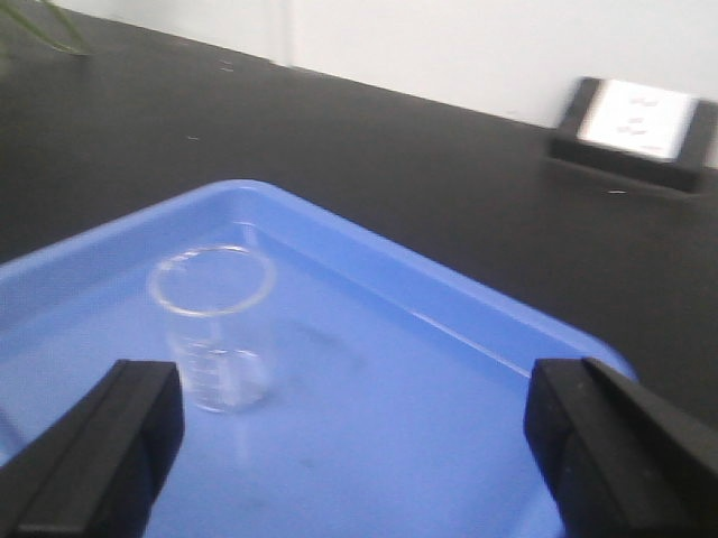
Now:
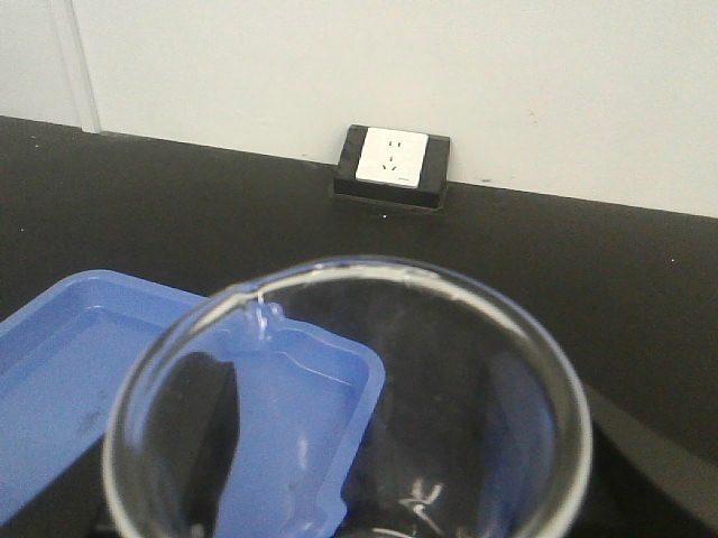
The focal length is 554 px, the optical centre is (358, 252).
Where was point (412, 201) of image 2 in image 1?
[658, 179]
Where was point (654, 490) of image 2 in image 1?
on the gripper
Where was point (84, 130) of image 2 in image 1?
[275, 63]
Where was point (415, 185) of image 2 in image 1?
[669, 157]
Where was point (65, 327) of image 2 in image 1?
[207, 240]
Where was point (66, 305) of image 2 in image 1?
[214, 214]
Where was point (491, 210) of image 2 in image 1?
out of view
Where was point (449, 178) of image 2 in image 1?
[709, 161]
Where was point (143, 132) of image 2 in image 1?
[333, 72]
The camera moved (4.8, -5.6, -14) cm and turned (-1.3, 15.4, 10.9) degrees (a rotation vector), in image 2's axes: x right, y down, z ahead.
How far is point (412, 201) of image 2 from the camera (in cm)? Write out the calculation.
In image 1: (658, 179)
Lens distortion: small
Corrected for the turn = (658, 179) rotated by (1.3, -15.4, -10.9) degrees = (470, 137)
Shift in y = 137 − 201 = -64 px
Pixels from centre = 137 − 252 = -115 px
Depth = (focal length × move down − pixels from centre × move ahead) ÷ shift = (554 × (-5.6) − (-115) × (-14)) ÷ (-64) = (-3102.4 − 1610) ÷ (-64) = -4712.4 ÷ (-64) = 73.6 cm
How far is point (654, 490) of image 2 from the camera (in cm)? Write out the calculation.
In image 1: it moves with the camera, so can't triangulate
Depth by eye ≈ 7.4 cm
